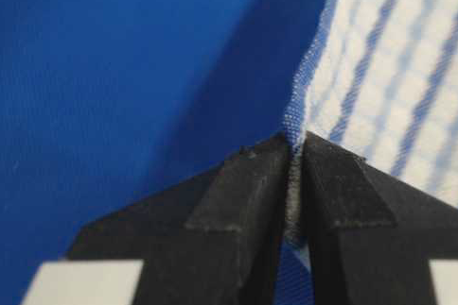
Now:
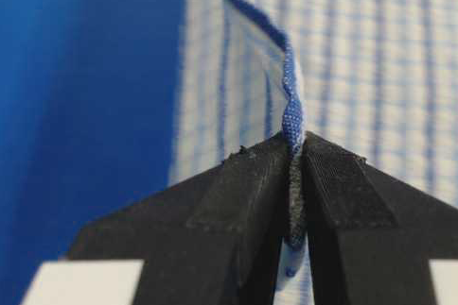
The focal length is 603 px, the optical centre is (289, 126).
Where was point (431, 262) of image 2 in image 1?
on the gripper
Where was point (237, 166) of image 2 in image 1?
on the gripper
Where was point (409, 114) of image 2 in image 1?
out of view
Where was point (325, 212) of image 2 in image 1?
on the gripper
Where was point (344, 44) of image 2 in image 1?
out of view
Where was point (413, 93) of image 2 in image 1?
out of view
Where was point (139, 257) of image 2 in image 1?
on the gripper
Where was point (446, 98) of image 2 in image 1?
out of view
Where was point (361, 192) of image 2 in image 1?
on the gripper
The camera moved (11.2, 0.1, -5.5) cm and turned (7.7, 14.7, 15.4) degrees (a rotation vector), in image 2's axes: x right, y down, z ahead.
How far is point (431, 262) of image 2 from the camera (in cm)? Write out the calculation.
In image 1: it moves with the camera, so can't triangulate
Estimated depth ≈ 8.3 cm
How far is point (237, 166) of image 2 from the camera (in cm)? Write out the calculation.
In image 1: it moves with the camera, so can't triangulate
Estimated depth ≈ 12.1 cm
